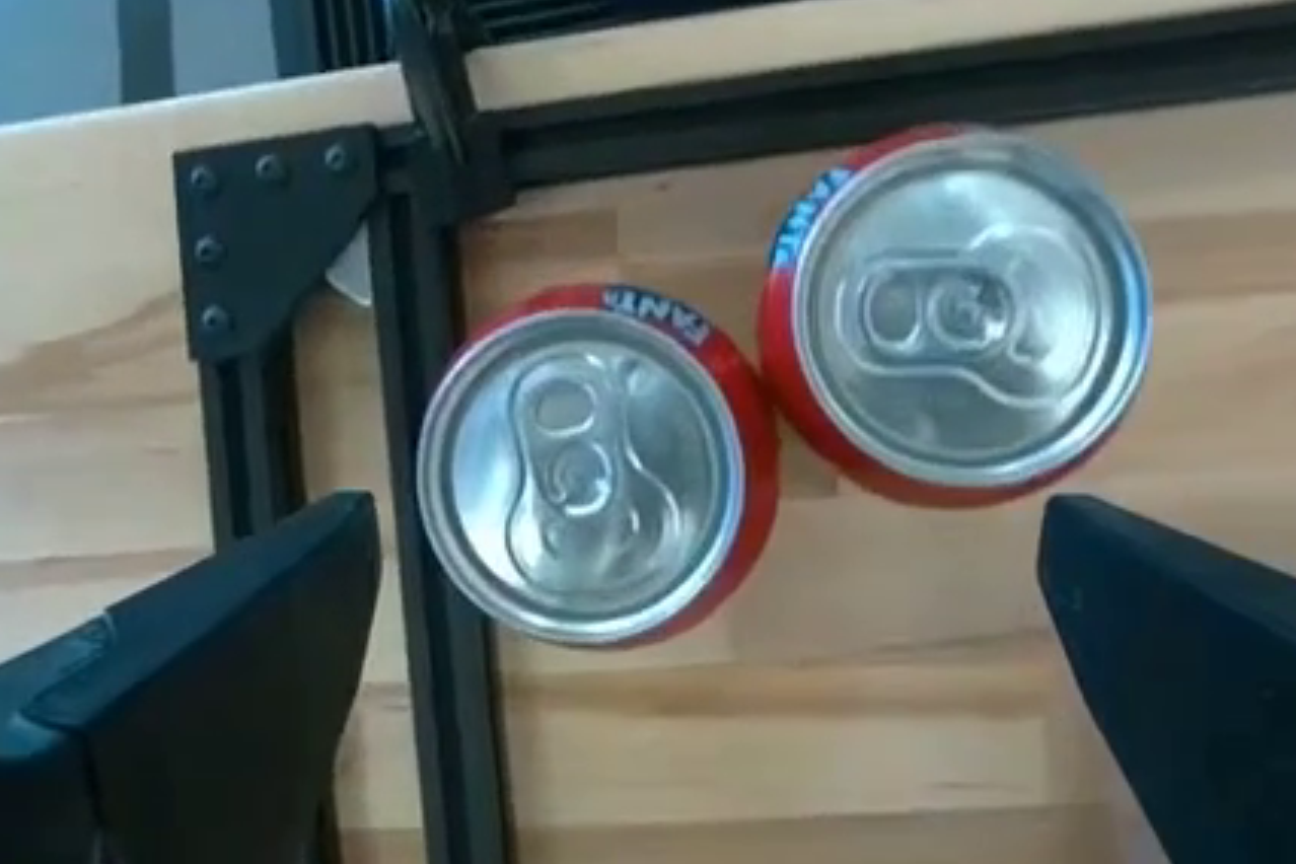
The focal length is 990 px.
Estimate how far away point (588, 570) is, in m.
0.159
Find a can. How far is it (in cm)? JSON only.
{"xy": [600, 433], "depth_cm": 15.9}
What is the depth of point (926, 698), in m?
0.269
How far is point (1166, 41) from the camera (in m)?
0.247
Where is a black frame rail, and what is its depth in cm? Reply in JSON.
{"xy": [275, 196], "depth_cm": 27.3}
